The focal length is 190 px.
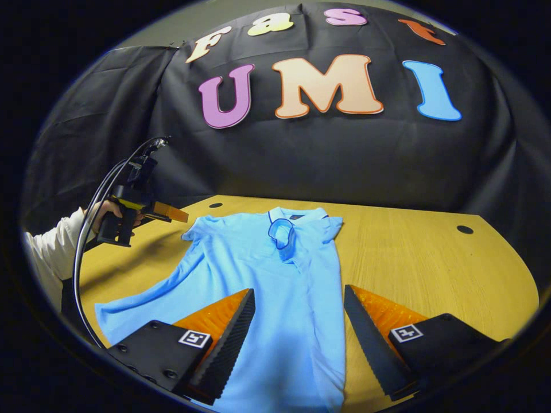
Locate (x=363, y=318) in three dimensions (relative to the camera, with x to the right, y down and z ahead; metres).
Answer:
(0.052, 0.080, 0.085)

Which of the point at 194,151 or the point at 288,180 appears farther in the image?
the point at 194,151

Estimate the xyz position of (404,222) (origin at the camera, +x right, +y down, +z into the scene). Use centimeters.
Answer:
(34.4, 4.8, 40.2)

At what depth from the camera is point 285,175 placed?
2.139 feet

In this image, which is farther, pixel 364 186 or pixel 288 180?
pixel 288 180

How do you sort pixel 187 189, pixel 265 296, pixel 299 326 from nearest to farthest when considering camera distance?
pixel 299 326, pixel 265 296, pixel 187 189

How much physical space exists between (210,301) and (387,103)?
70.7cm

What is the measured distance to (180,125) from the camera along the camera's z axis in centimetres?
72.8

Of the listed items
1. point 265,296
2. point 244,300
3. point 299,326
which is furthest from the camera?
point 265,296

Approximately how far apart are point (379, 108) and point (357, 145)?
168mm

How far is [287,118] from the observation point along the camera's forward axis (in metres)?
0.56

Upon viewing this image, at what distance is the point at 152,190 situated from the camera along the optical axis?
0.87 meters

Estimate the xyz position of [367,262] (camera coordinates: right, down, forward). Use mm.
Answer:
(161, 113, 282)

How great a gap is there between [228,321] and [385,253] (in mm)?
319

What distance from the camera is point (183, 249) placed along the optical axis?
0.39 meters

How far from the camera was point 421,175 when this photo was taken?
43.7 centimetres

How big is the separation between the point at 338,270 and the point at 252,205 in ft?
1.51

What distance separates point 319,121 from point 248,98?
0.30 meters

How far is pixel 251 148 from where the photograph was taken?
663 mm

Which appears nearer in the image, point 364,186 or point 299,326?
point 299,326

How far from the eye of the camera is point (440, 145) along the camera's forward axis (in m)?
0.37

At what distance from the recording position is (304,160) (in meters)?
0.60

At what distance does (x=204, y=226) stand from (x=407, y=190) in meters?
0.64
